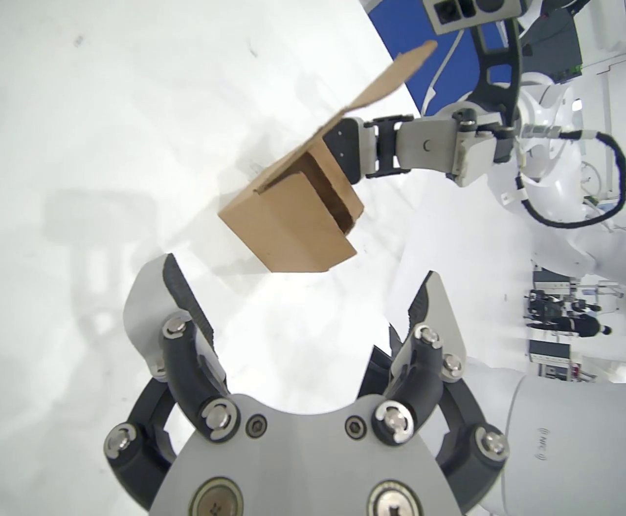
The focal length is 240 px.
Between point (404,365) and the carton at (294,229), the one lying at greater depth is the carton at (294,229).
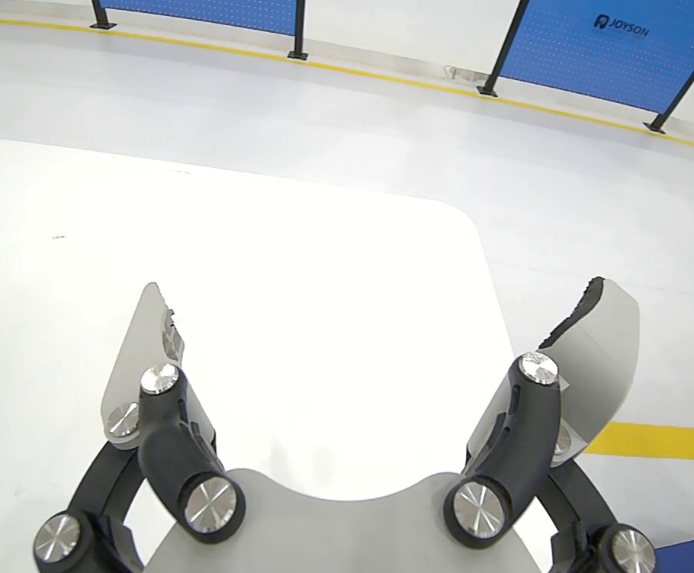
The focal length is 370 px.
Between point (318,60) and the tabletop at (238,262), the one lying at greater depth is point (318,60).
